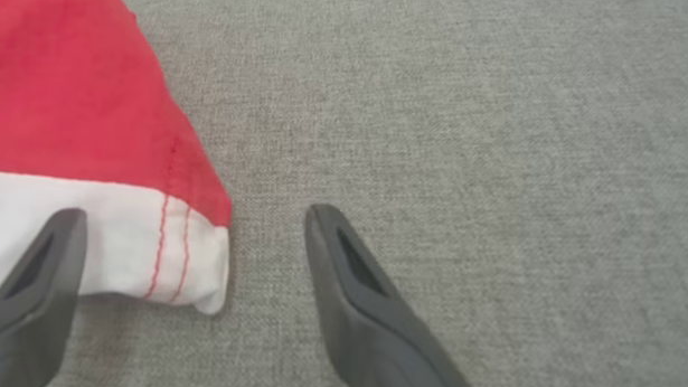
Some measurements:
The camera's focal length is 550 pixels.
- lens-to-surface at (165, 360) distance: 0.11 m.
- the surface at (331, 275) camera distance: 0.10 m.
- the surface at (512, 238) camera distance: 0.13 m.
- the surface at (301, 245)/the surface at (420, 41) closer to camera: The surface at (301, 245).
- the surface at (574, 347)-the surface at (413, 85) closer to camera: The surface at (574, 347).
